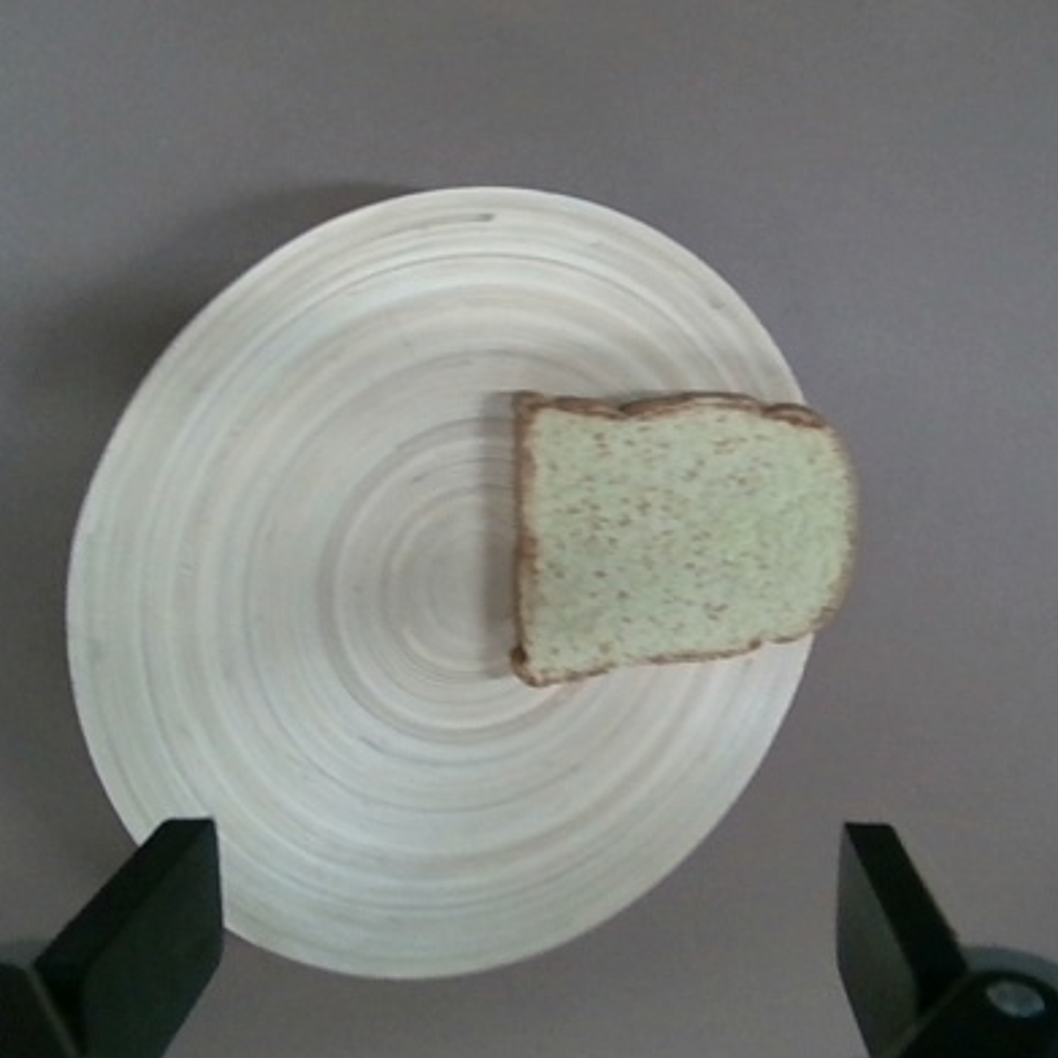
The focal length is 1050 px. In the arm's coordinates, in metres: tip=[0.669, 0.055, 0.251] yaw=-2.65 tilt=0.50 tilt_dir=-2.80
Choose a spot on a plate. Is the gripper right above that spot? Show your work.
Plate: pixel (296, 545)
Spot straight below the gripper: (250, 578)
Offset right in the picture: about 0.017 m
Offset up in the picture: about 0.010 m
Picture right, in the arm's axes = (cos(yaw), sin(yaw)) = (cos(-2.65), sin(-2.65)) = (-0.882, -0.472)
Picture up, in the arm's axes = (-sin(yaw), cos(yaw)) = (0.472, -0.882)
Move = offset right * picture right + offset up * picture up = 0.017 * (-0.882, -0.472) + 0.010 * (0.472, -0.882) = (-0.010, -0.017) m
New position = tip + move = (0.669, 0.055) + (-0.010, -0.017) = (0.659, 0.038) m
Distance to move = sqrt((-0.010)^2 + (-0.017)^2) = 0.01972 m
Lined up (within 0.02 m)? 0.01972 < 0.02, so yes
